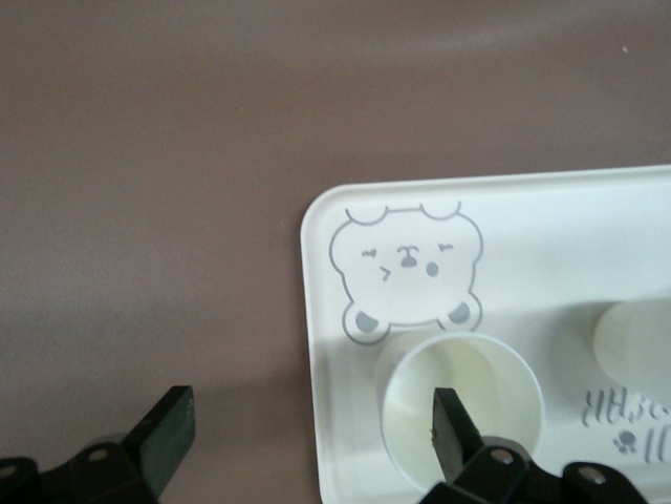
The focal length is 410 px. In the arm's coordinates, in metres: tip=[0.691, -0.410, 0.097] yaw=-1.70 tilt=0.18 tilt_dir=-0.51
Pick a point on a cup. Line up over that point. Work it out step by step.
Cup: pixel (632, 333)
Going straight down, the gripper lands at: (313, 365)
Gap right in the image: about 0.190 m
Gap up in the image: about 0.020 m
Image right, in the arm's axes = (cos(yaw), sin(yaw)) = (cos(-1.70), sin(-1.70)) = (-0.129, -0.992)
Image up, in the arm's axes = (-sin(yaw), cos(yaw)) = (0.992, -0.129)
Move = gap right * image right + gap up * image up = 0.190 * (-0.129, -0.992) + 0.020 * (0.992, -0.129) = (-0.005, -0.191) m
New position = tip + move = (0.691, -0.410) + (-0.005, -0.191) = (0.686, -0.601) m
Length of the move = sqrt((-0.005)^2 + (-0.191)^2) = 0.191 m
Already lined up (within 0.02 m)? 0.191 >= 0.02, so no
